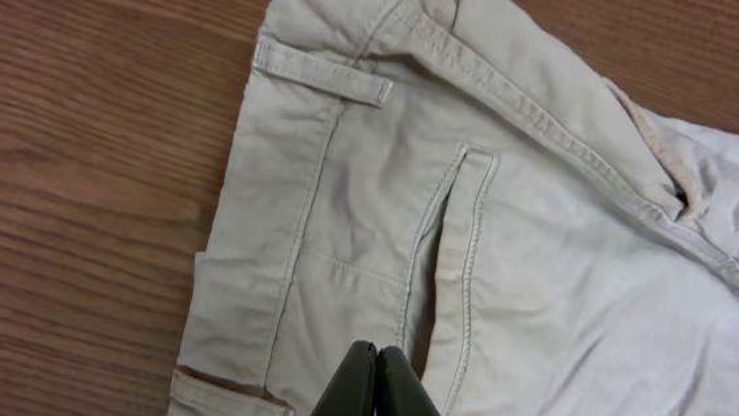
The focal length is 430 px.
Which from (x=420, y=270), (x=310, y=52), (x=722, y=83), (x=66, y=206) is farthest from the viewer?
(x=722, y=83)

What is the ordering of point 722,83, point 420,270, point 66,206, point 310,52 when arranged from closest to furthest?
1. point 310,52
2. point 420,270
3. point 66,206
4. point 722,83

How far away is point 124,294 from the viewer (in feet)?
0.674

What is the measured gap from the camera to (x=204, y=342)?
174mm

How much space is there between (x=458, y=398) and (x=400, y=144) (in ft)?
0.338

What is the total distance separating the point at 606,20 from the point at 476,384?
0.781 ft

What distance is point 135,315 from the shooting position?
0.205 meters

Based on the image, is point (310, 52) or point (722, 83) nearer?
point (310, 52)

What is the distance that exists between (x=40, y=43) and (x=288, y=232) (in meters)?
0.159

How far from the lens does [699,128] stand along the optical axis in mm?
263

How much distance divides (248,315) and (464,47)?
0.131 metres

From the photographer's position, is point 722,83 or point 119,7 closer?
point 119,7

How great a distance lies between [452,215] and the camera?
7.15 inches

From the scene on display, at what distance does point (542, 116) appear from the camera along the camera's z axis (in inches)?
6.18

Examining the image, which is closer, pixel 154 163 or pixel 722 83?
pixel 154 163

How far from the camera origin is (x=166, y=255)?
0.211m

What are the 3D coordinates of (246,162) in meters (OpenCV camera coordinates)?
(-0.051, -0.019, 0.180)

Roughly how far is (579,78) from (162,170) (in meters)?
0.190

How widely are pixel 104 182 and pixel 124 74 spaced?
0.181ft

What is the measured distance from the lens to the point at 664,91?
10.59 inches

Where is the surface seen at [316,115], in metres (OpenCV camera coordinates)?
(-0.021, -0.038, 0.178)

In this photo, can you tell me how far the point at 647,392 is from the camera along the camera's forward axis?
0.199 meters

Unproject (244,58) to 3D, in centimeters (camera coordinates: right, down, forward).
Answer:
(-6.5, -7.9, 22.9)
